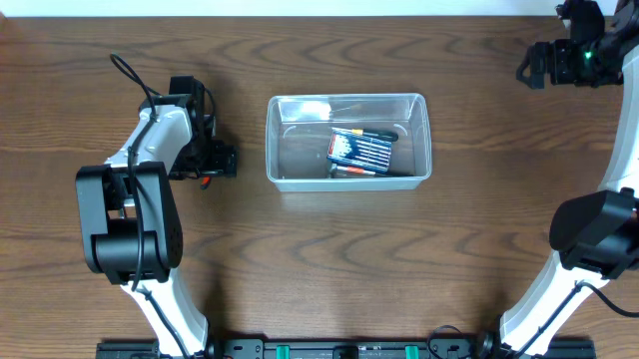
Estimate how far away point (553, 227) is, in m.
0.566
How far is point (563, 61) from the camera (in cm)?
66.4
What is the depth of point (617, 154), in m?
0.502
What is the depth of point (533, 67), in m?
0.681
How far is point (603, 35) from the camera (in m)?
0.610
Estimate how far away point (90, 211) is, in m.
0.497
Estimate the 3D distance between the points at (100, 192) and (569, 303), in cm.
58.3
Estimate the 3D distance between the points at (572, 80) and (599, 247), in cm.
27.5
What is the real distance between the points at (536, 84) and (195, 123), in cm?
52.3
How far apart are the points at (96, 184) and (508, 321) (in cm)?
59.1
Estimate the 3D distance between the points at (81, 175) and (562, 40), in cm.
66.6
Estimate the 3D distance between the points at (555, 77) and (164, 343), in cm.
68.1
